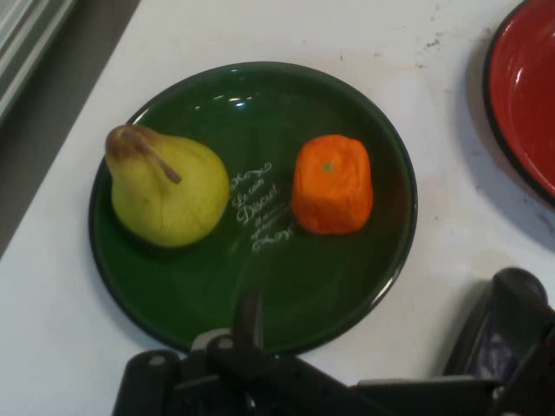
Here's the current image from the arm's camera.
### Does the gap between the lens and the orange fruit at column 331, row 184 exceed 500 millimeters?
no

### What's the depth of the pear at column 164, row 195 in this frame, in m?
0.321 meters

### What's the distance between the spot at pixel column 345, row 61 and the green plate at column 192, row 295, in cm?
22.9 centimeters

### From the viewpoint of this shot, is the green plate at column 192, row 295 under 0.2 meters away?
no

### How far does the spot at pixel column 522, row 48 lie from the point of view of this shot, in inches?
16.1 inches

